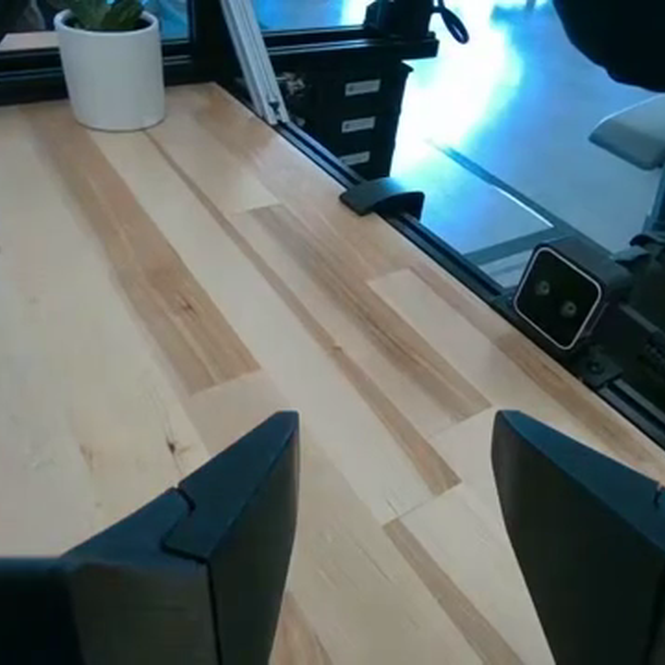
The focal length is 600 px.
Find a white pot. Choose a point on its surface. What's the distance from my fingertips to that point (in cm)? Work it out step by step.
Where the fingertips would meet: at (401, 443), depth: about 11.0 cm
White pot: at (109, 58), depth: about 45.9 cm
Forward = object depth - fingertip depth = 45.9 - 11.0 = 34.9 cm
Right of the fingertips: about -19.3 cm
Down from the fingertips: about -23.6 cm
Total distance = sqrt(forward^2 + right^2 + down^2) = sqrt(34.9^2 + (-19.3)^2 + (-23.6)^2) = 46.3 cm
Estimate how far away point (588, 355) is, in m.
0.323
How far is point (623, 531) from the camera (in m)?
0.066
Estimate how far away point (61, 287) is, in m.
0.338
